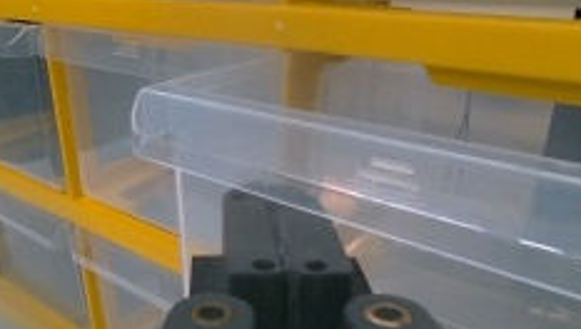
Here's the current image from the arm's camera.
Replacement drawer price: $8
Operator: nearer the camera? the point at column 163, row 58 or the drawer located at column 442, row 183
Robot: The drawer located at column 442, row 183, I think.
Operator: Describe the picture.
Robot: A black gripper is at the front of a pulled-out clear drawer in a yellow-framed storage unit with several other see-through drawers.
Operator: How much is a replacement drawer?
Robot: A replacement drawer costs $8.
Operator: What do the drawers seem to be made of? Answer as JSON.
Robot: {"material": "clear plastic"}
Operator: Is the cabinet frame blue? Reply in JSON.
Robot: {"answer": "no"}
